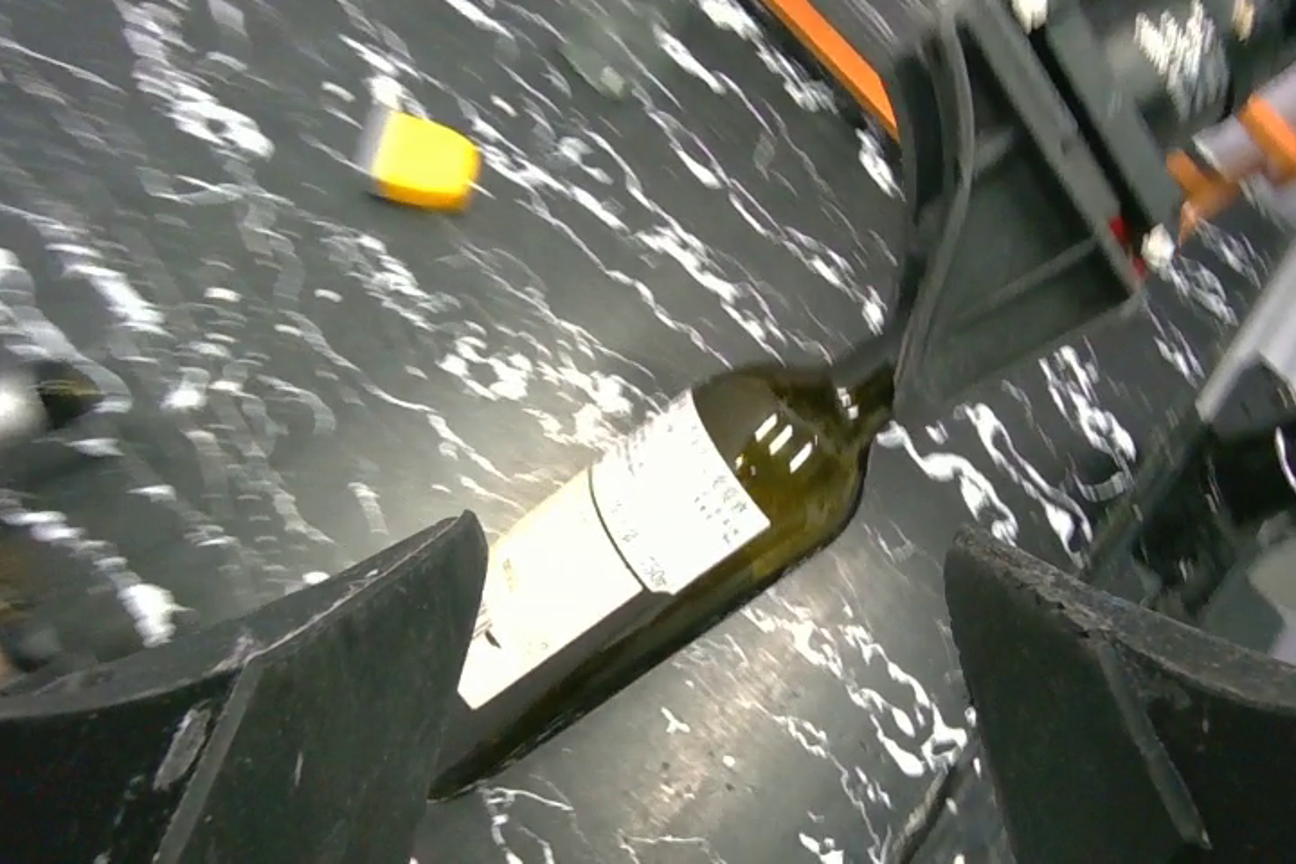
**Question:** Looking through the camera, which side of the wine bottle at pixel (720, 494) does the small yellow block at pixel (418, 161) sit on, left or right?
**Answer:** Left

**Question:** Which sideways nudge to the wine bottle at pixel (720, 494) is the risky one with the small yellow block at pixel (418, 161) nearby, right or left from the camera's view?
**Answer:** Left

